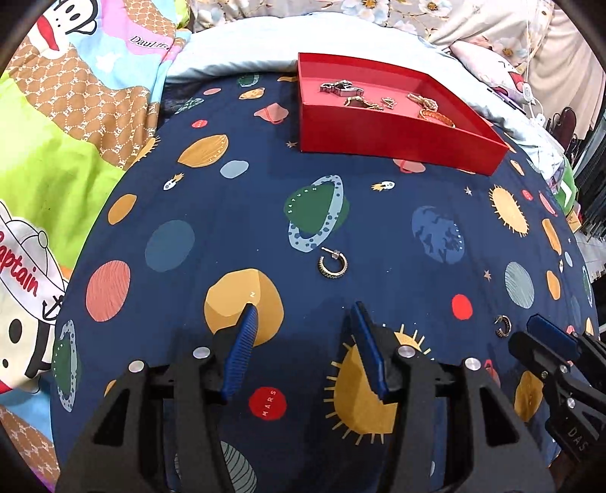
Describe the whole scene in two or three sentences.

A surface is covered with a navy cloth printed with planets, suns and stars, and a red tray holding small metallic jewellery sits toward the back. Small ring-shaped pieces of jewellery also lie loose on the cloth. Black gripper fingers with blue tips reach in from the bottom and right, and colourful cartoon-print fabric is on the left.

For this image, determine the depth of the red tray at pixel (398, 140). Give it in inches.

7.3 inches.

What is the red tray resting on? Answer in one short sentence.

The red tray is resting on a navy blue cloth with a space pattern.

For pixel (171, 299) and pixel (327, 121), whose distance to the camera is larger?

Pixel (327, 121).

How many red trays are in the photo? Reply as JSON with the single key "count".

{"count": 1}

